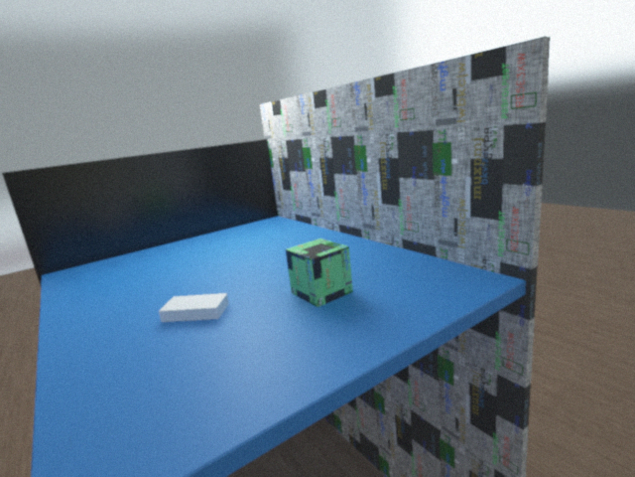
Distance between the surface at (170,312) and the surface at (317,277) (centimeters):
27.9 centimeters
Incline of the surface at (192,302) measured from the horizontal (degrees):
0°
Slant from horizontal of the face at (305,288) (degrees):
90°
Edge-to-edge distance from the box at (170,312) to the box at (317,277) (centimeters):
12.4 centimeters
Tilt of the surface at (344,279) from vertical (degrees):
0°
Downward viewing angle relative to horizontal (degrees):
16°
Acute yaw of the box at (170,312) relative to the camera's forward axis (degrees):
83°
